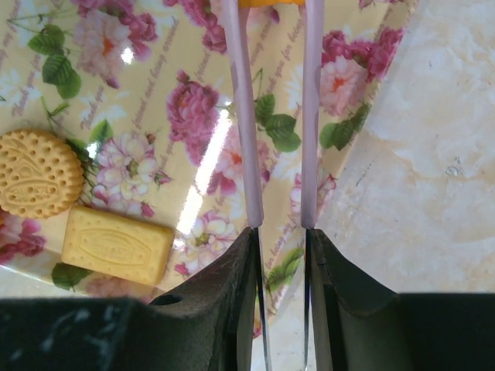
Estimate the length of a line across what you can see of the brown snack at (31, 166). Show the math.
True size: about 4.7 cm
Endpoints: (31, 129), (31, 217)
Apparent size = 217 - 129 = 88 px
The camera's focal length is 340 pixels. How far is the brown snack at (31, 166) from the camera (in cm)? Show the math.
Depth = focal length * true size / apparent size = 340 * 4.7 / 88 = 18.2 cm
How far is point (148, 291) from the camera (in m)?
0.198
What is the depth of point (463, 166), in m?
0.205
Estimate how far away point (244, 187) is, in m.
0.191
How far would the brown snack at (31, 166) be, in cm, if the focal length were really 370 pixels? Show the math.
Depth = focal length * true size / apparent size = 370 * 4.7 / 88 = 19.8 cm
